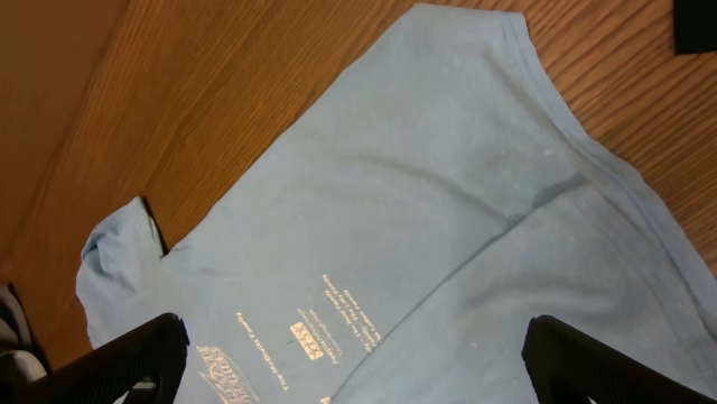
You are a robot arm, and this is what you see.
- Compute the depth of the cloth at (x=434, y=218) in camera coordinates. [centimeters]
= 29.7
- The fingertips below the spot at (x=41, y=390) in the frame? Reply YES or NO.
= NO
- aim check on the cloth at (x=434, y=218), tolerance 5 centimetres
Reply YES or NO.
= NO
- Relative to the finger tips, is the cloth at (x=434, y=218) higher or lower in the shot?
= higher
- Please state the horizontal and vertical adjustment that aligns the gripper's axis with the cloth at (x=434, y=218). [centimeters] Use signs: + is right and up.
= (6.3, -6.5)
